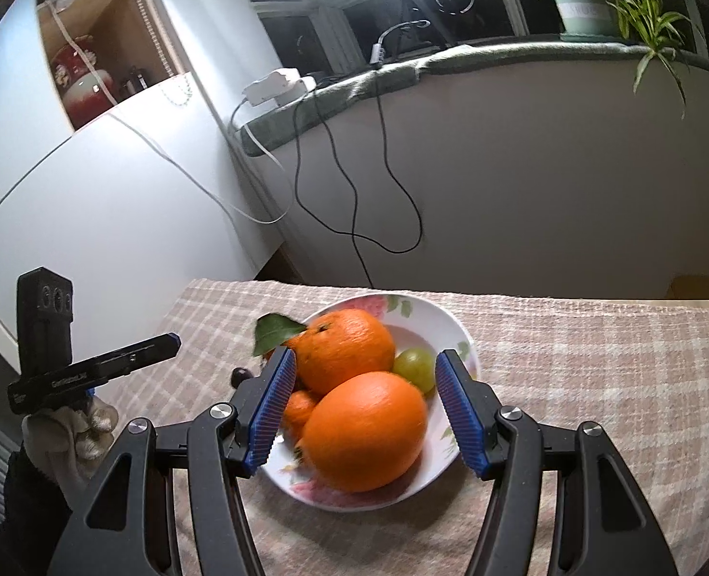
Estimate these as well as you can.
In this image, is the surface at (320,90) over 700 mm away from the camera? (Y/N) N.
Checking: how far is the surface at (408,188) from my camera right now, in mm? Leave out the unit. 522
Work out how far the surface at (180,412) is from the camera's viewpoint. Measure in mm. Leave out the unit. 293
